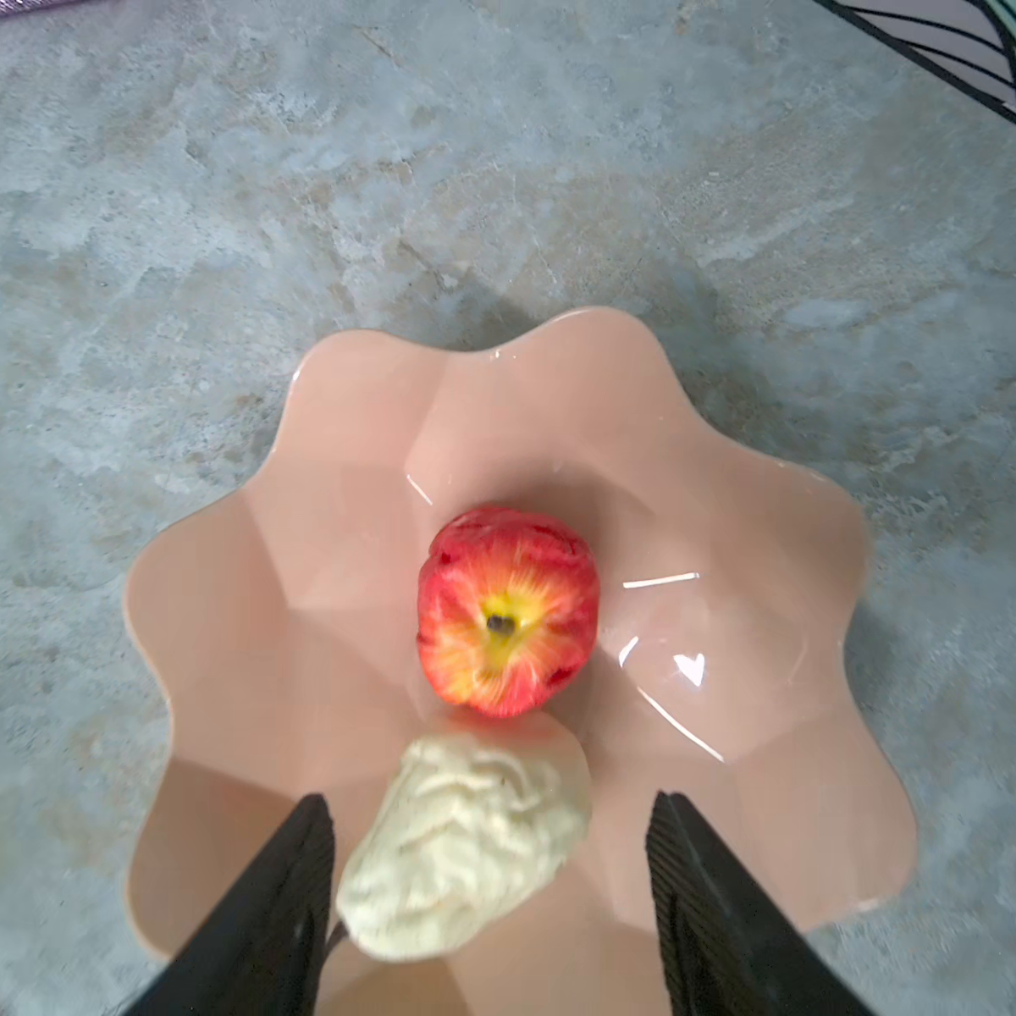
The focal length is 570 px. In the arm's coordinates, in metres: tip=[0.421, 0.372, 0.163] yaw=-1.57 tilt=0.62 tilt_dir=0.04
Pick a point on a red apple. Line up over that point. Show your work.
Red apple: at (508, 598)
Spot straight below the gripper: (490, 715)
Offset right in the image: about 0.006 m
Offset up in the image: about 0.034 m
Image right, in the arm's axes = (cos(yaw), sin(yaw)) = (cos(-1.57), sin(-1.57)) = (0.001, -1.000)
Image up, in the arm's axes = (-sin(yaw), cos(yaw)) = (1.000, 0.001)
Move = offset right * image right + offset up * image up = 0.006 * (0.001, -1.000) + 0.034 * (1.000, 0.001) = (0.034, -0.006) m
Goal = tip + move = (0.421, 0.372) + (0.034, -0.006) = (0.455, 0.366) m
Length of the move = sqrt(0.034^2 + (-0.006)^2) = 0.035 m
Lined up already (within 0.02 m)? 0.035 >= 0.02, so no
